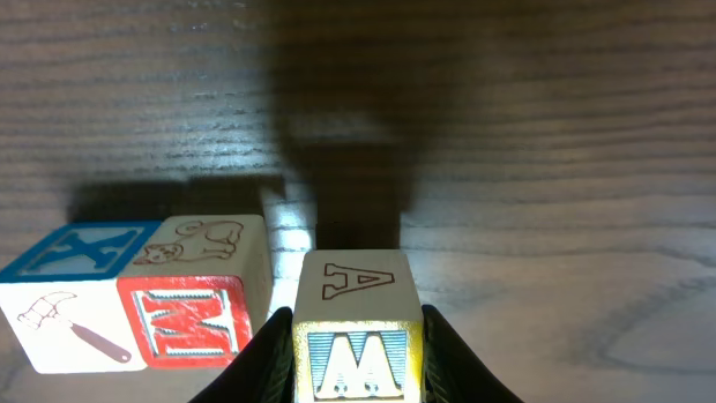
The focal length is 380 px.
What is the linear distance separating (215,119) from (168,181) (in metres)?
0.025

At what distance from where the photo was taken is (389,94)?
0.329 ft

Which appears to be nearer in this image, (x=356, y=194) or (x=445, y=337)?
(x=445, y=337)

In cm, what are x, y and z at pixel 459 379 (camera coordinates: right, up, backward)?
(1.7, -3.0, -6.4)

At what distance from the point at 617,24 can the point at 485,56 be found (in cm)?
3.4

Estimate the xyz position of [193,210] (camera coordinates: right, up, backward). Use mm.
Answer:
(-50, -3, -112)

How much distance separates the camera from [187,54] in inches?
3.68

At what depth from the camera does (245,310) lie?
9.2 cm

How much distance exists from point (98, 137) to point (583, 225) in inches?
5.83

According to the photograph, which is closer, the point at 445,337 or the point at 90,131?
the point at 445,337

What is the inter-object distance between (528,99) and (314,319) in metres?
0.080

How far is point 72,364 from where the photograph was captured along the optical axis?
9.6cm

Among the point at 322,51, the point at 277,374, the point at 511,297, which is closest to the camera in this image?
the point at 277,374

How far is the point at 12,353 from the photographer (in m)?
0.134

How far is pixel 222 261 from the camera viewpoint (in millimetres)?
93

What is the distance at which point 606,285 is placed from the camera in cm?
13.3

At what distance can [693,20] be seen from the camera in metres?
0.096

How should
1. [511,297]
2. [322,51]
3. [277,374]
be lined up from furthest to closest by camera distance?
[511,297] → [322,51] → [277,374]

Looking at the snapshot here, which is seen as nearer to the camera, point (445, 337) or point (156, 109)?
point (445, 337)

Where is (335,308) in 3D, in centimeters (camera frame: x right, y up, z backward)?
(-0.5, -2.4, -8.4)

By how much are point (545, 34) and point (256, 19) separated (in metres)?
0.073

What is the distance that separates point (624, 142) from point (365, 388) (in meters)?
0.099

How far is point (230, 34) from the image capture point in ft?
0.302
